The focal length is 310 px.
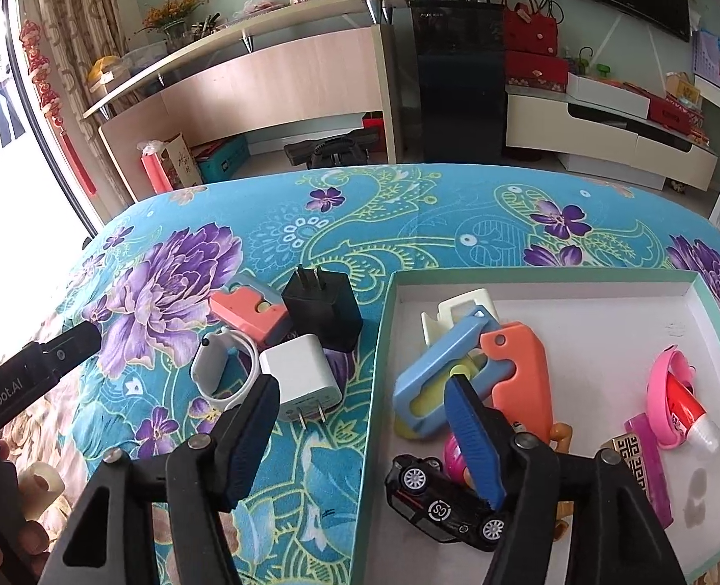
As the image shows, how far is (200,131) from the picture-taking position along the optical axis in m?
1.351

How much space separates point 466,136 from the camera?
3.457ft

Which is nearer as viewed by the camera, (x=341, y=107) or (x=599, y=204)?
(x=599, y=204)

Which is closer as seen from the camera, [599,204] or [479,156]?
[599,204]

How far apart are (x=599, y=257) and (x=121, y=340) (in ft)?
1.534

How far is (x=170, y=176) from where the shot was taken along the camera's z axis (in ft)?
3.766

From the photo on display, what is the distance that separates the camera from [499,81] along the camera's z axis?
855 mm

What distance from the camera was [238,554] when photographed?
12.1 centimetres

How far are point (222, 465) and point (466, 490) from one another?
0.341ft

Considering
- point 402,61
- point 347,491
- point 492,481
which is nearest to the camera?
point 492,481

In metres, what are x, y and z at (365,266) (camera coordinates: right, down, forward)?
(0.005, -0.021, 0.258)

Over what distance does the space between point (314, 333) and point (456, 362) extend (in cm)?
9.8

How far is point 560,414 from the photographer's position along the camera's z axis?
14.8 cm

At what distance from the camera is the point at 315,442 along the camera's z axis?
0.170 meters

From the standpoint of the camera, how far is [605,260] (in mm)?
218

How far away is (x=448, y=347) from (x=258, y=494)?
0.138 meters

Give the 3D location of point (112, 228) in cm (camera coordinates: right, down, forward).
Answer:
(-44.2, -11.7, 42.3)
